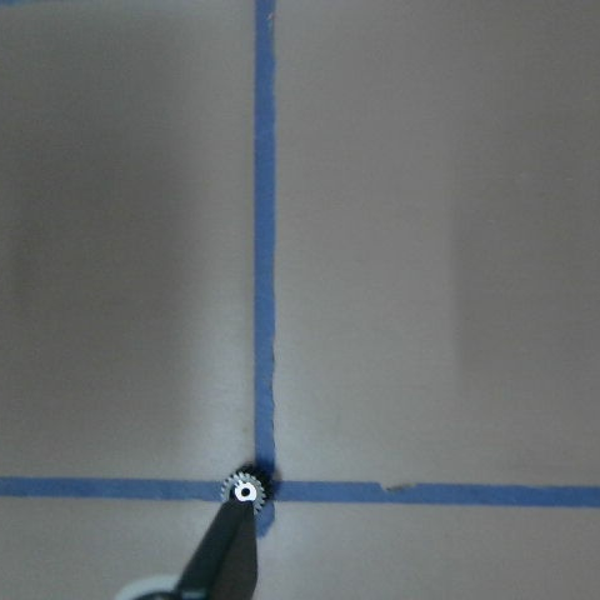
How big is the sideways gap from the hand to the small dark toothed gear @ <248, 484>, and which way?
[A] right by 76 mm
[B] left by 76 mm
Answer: [B]
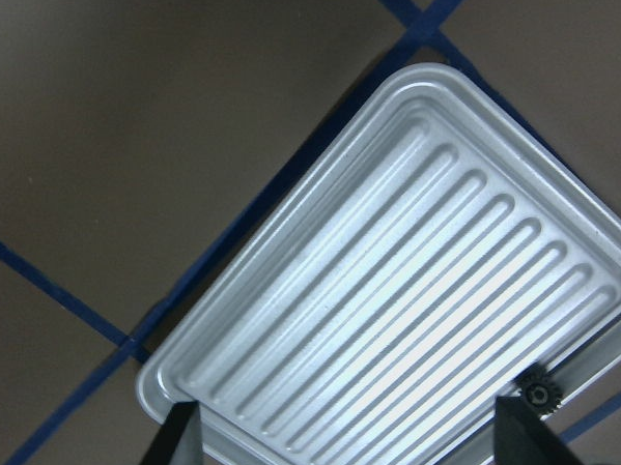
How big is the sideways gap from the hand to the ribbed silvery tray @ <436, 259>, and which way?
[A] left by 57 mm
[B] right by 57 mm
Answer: [B]
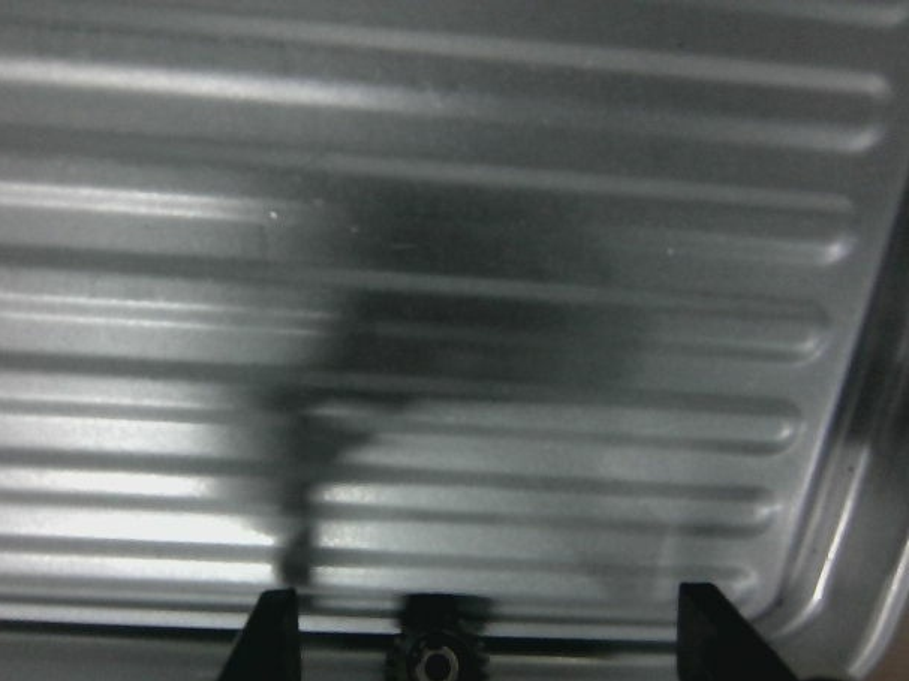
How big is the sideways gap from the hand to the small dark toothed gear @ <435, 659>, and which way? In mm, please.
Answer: Left by 11 mm.
